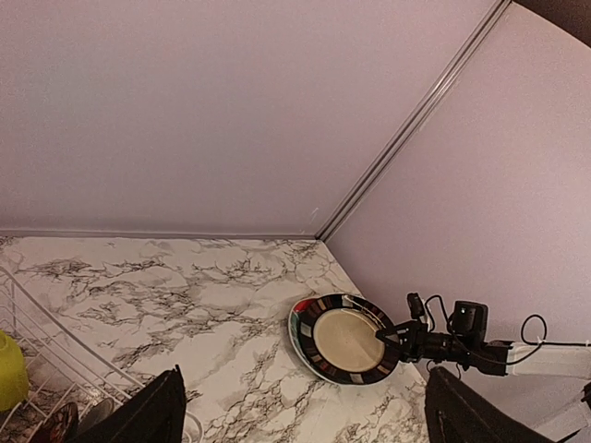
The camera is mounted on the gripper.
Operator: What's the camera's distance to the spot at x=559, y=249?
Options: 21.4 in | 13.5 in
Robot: 21.4 in
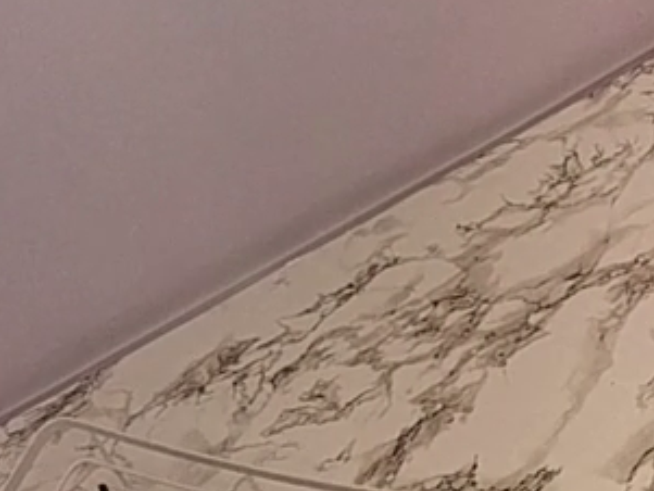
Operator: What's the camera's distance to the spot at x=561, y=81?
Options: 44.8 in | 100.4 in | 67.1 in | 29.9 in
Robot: 29.9 in
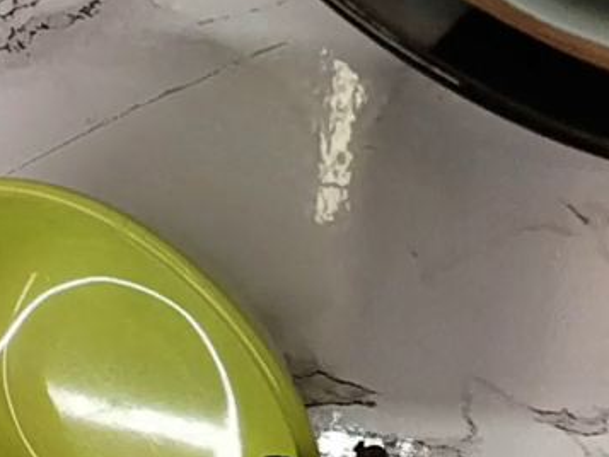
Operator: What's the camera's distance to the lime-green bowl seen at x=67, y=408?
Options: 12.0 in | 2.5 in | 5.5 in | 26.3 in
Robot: 5.5 in
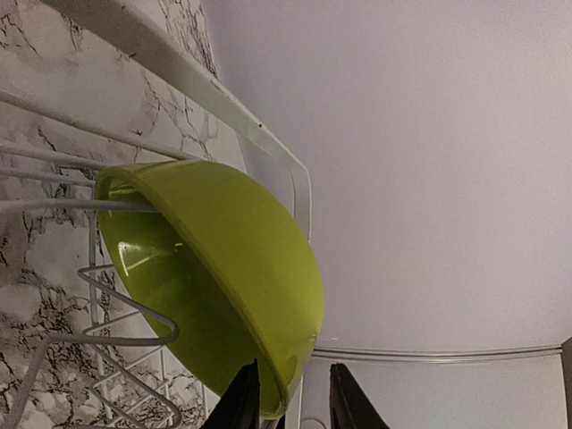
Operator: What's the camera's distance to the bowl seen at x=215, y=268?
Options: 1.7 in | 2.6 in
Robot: 2.6 in
